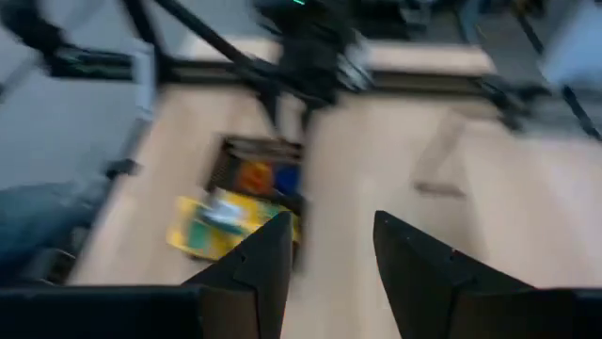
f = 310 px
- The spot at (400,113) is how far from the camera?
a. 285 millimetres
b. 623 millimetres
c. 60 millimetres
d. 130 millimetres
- b
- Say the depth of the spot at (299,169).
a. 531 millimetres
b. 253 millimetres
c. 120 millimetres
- a
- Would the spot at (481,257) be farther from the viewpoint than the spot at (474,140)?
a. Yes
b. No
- b
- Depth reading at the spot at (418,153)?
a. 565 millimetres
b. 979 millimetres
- a
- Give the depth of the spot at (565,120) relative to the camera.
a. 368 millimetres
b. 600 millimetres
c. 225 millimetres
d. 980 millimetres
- b
